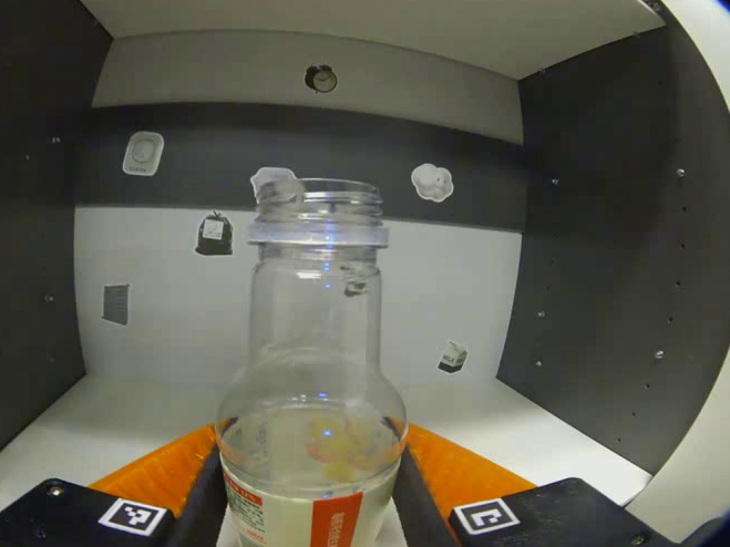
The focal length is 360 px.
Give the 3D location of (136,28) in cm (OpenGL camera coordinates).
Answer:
(-22.3, 29.9, -22.5)

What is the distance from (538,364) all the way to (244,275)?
327 millimetres

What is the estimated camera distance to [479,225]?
0.373m

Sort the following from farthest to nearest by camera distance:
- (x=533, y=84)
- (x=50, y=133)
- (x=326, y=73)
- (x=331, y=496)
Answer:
(x=533, y=84) > (x=326, y=73) > (x=50, y=133) > (x=331, y=496)

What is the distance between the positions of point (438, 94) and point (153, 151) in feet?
0.997

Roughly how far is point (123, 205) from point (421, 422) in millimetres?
365

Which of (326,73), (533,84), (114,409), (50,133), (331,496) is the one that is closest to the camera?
(331,496)

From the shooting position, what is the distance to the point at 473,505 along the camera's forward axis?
7.3 cm

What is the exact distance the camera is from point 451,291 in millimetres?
376

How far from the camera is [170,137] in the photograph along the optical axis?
27.1 cm

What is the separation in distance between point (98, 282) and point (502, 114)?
0.493 meters

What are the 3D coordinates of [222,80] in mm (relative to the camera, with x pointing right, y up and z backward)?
(-131, 216, -276)

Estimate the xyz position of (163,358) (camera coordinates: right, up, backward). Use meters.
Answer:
(-0.197, -0.097, -0.301)

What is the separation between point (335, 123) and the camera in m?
0.314

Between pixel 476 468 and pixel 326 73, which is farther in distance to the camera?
pixel 326 73

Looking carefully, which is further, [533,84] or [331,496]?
[533,84]

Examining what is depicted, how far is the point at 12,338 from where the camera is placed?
0.159m

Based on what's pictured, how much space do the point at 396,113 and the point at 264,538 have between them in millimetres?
386

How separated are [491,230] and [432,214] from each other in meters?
0.078

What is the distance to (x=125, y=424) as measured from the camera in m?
0.221

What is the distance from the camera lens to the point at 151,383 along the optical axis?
30.0cm

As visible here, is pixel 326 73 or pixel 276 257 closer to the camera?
pixel 276 257

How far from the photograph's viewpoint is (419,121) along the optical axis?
33.8 cm
